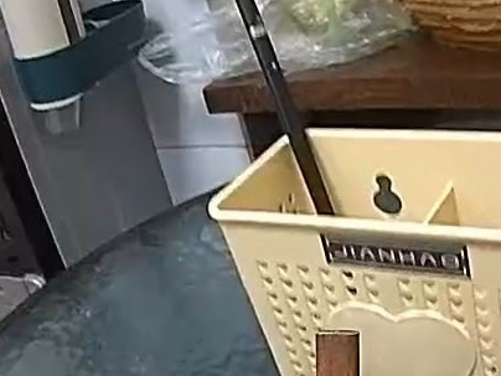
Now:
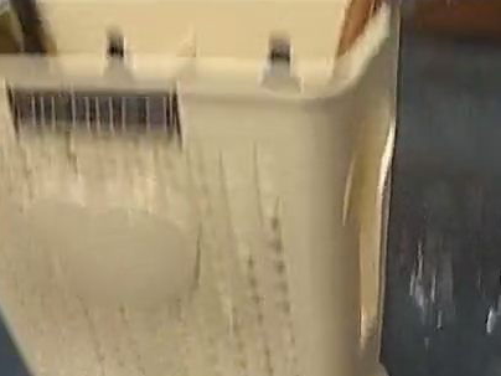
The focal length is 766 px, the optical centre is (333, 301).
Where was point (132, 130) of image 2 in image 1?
[426, 270]
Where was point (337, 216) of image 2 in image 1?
out of view
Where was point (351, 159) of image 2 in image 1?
out of view
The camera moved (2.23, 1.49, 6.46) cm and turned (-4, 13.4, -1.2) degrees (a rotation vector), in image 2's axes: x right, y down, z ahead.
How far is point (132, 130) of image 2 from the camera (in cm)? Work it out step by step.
In image 1: (426, 270)
Lens distortion: too large to triangulate
Estimated depth ≈ 18.0 cm
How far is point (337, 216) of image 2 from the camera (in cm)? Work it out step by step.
In image 1: out of view, so can't triangulate
Estimated depth ≈ 18.7 cm
